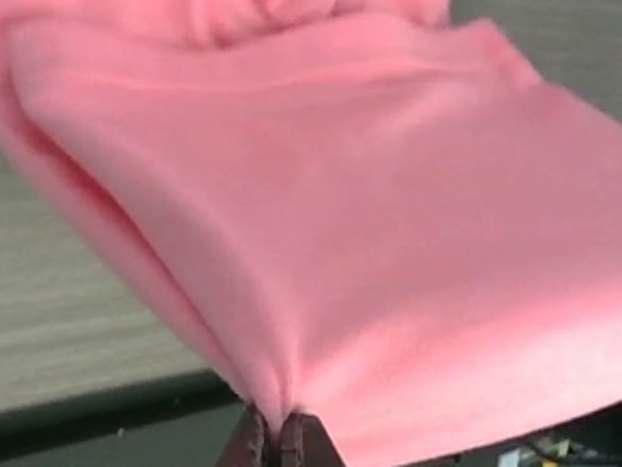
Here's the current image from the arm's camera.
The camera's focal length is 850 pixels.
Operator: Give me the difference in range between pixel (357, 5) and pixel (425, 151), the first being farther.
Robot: 7.1 cm
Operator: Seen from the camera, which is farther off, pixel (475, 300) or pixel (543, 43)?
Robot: Pixel (543, 43)
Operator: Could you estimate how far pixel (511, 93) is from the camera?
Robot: 34.3 cm
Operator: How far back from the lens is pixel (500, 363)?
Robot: 18.0 cm
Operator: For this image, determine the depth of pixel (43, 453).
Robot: 32.2 cm
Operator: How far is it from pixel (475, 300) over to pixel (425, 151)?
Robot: 10.4 cm
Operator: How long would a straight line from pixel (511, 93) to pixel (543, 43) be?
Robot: 13.0 cm
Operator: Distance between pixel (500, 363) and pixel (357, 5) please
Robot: 21.2 cm
